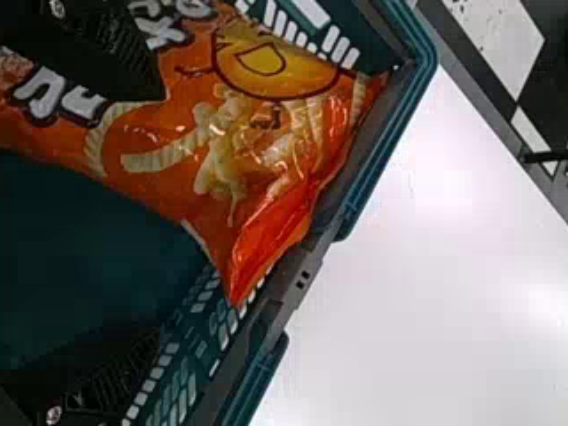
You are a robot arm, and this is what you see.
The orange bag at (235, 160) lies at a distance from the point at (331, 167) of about 1.8 in.
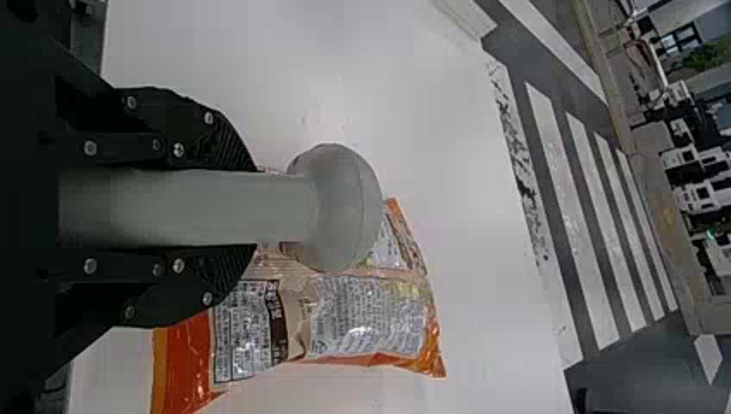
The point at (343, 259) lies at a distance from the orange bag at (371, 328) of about 2.8 in.
